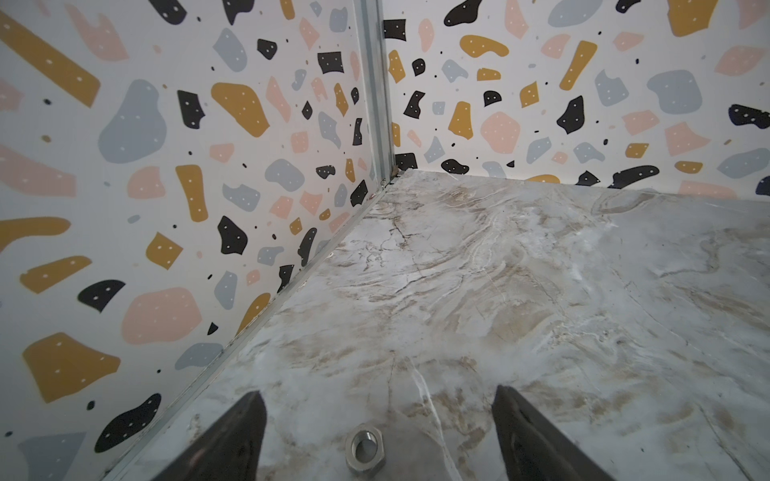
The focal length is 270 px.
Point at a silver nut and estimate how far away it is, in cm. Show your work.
Pixel: (365, 465)
Edges: (345, 454), (384, 448)
Size in the image = sqrt((384 - 345)^2 + (454 - 448)^2) = 39 px
Physical size: about 2.4 cm
Depth = focal length * physical size / size in the image = 270 * 2.4 / 39 = 16.6 cm
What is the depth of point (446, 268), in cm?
29.3
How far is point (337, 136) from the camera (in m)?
0.416
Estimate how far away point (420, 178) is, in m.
0.465
